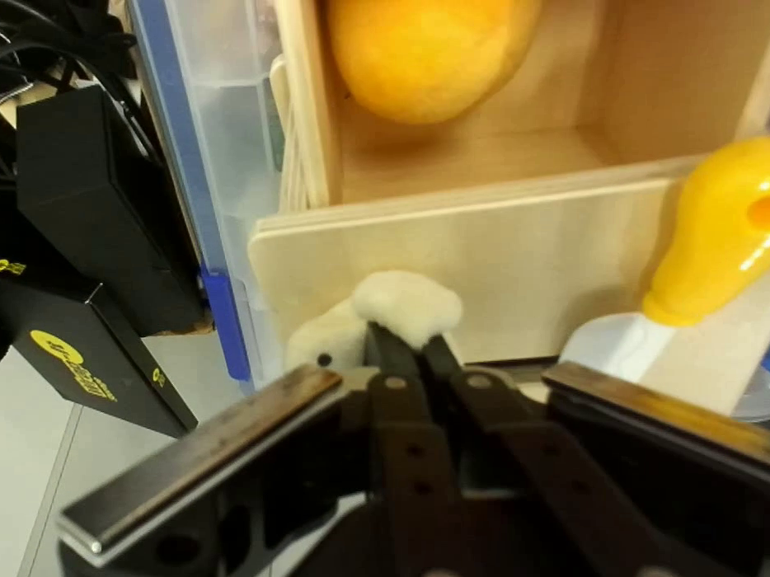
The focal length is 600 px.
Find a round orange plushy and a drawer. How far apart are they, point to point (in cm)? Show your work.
Round orange plushy: pixel (429, 52), depth ≈ 16.4 cm
Drawer: pixel (509, 200), depth ≈ 15.5 cm
Gap in the image plane ≈ 4.6 cm
Depth gap = 16.4 − 15.5 = 0.9 cm
Distance = √(gap in the image plane² + depth gap²) = √(4.6² + 0.9²) = 4.7 cm
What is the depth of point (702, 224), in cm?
13.9
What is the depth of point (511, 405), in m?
0.117
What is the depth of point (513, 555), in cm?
8.3
